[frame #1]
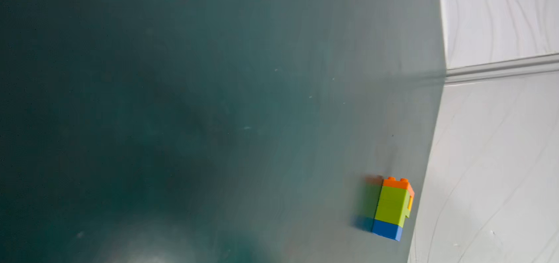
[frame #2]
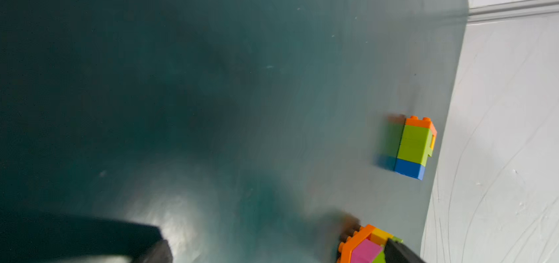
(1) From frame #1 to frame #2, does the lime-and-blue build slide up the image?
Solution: yes
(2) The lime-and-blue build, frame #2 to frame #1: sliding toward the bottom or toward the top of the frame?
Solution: toward the bottom
